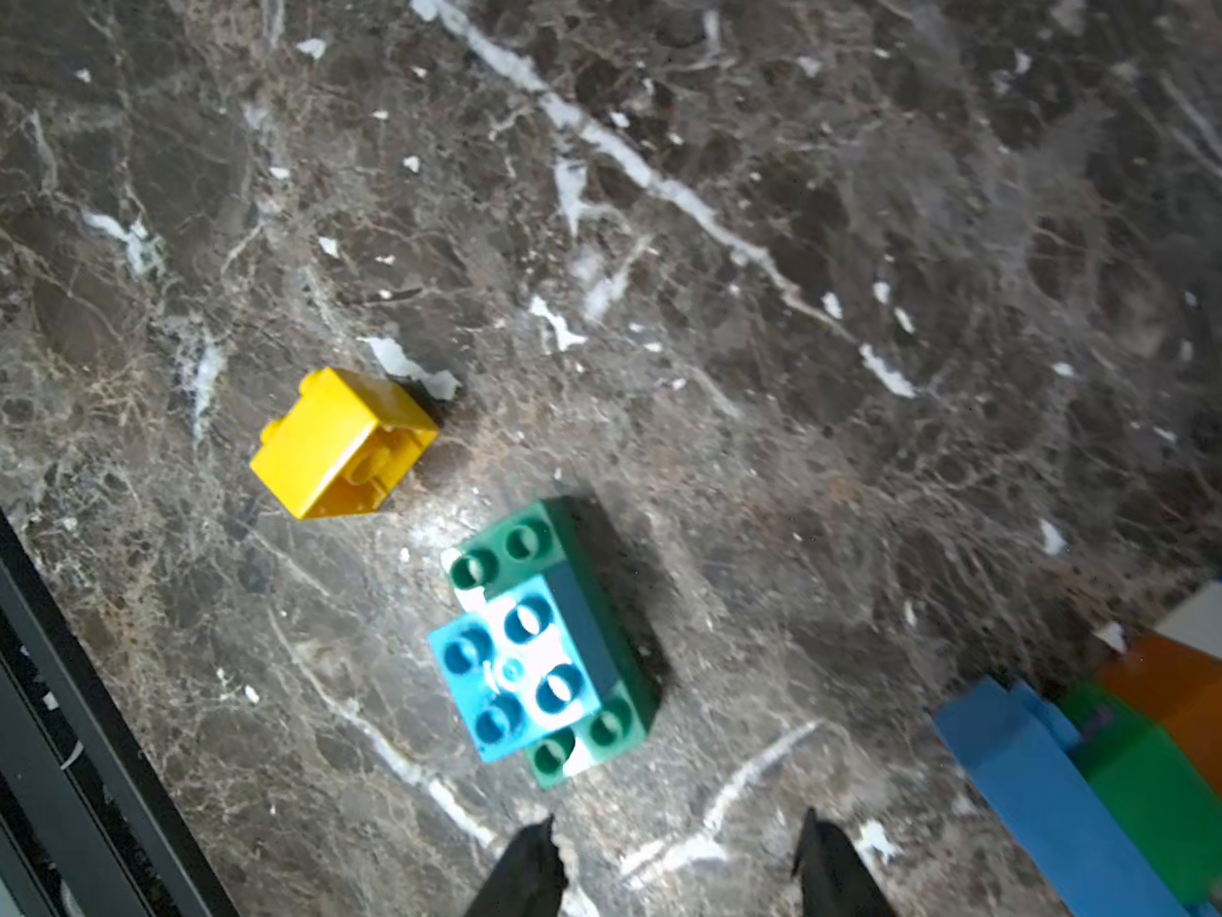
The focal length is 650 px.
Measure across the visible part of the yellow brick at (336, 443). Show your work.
True size ~ 3.6 cm
Edges: (293, 407), (391, 488)
Size in pixels = sqrt((391 - 293)**2 + (488 - 407)**2) = 127 px
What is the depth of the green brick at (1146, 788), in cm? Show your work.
True size ~ 1.9 cm
Edges: (1114, 815), (1185, 758)
Size in pixels = sqrt((1185 - 1114)**2 + (815 - 758)**2) = 91 px
Depth = focal length * true size / size in pixels = 650 * 1.9 / 91 = 13.6 cm
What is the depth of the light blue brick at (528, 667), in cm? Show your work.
True size ~ 3.2 cm
Edges: (494, 596), (558, 728)
Size in pixels = sqrt((558 - 494)**2 + (728 - 596)**2) = 147 px
Depth = focal length * true size / size in pixels = 650 * 3.2 / 147 = 14.1 cm
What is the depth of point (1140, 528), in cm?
16.8
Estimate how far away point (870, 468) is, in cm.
17.6
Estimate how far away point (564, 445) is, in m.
0.186
